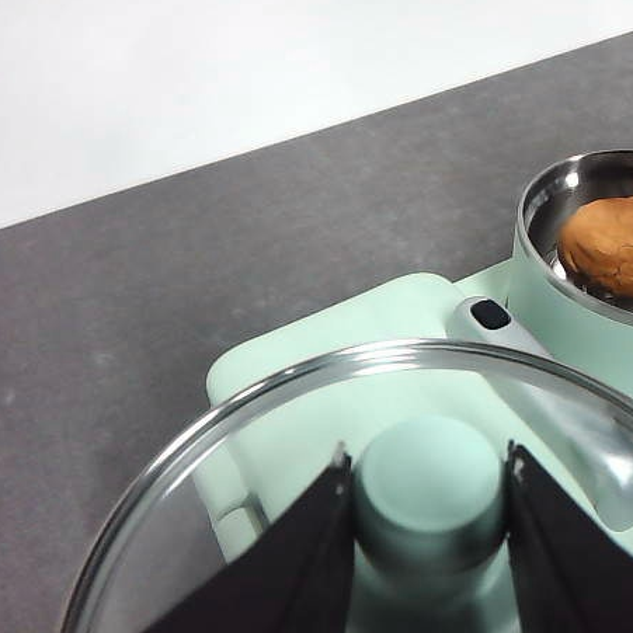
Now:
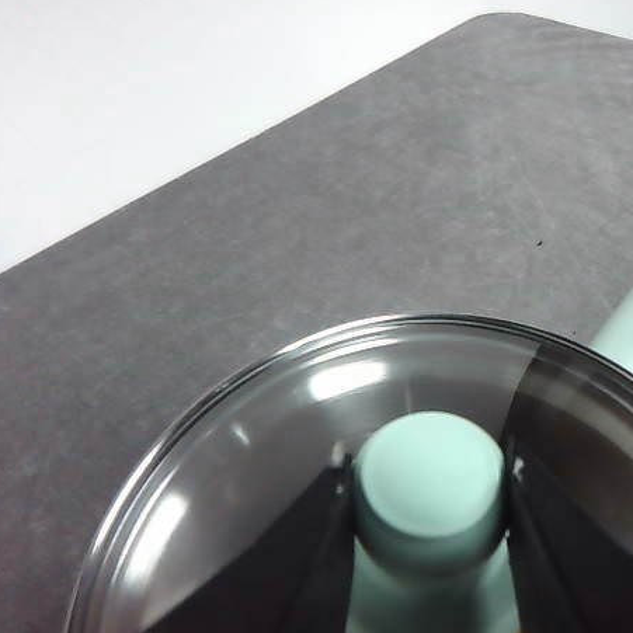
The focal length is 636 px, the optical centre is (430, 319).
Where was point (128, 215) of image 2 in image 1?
[445, 98]
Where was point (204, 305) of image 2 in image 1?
[491, 160]
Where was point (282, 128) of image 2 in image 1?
[552, 61]
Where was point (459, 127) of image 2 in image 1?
out of view
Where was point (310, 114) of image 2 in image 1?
[573, 55]
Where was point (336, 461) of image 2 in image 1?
moved
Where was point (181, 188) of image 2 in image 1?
[480, 88]
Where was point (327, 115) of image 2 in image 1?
[585, 59]
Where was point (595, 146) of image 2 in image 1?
out of view
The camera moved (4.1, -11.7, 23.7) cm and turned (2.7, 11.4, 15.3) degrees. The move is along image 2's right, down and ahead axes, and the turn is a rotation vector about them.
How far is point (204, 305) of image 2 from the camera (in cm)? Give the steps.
Match in image 1: (491, 160)
Lens distortion: small
With the camera's turn undone = (491, 160) rotated by (-2.7, -11.4, -15.3) degrees = (325, 197)
Disparity in x = 325 - 204 = 121 px
Pixels from centre = 325 - 430 = -105 px
Depth = (focal length * move right - pixels from centre * move ahead) / disparity = (636 * 4.1 - (-105) * 23.7) / 121 = (2607.6 - (-2488.5)) / 121 = 5096.1 / 121 = 42.1 cm
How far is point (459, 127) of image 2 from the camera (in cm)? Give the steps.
Match in image 1: out of view, so can't triangulate
Estimated depth ≈ 57.9 cm
